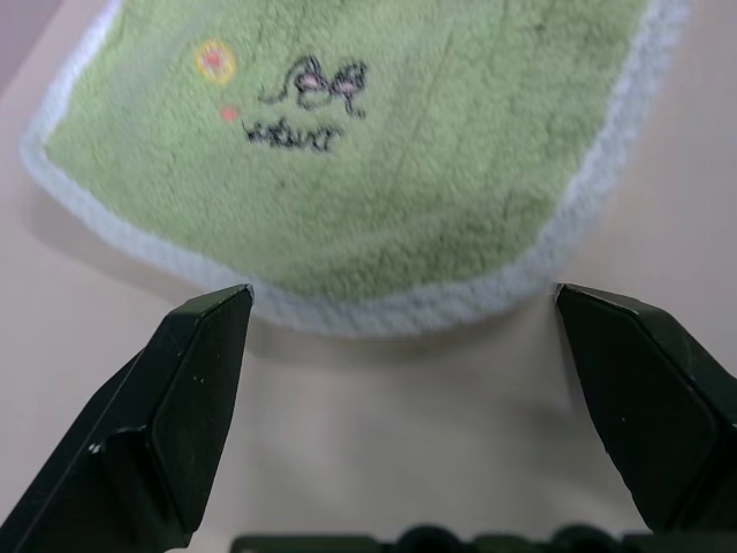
[INFO] camera-to-surface at (637, 163) distance: 101 mm
[INFO] the surface at (487, 130) range from camera: 110 mm
[INFO] lens-to-surface at (662, 385) distance: 68 mm
[INFO] camera depth of the surface at (470, 58): 116 mm
[INFO] the surface at (297, 353) range from camera: 121 mm
[INFO] lens-to-surface at (308, 296) distance: 121 mm
[INFO] the surface at (559, 217) z distance from camera: 102 mm
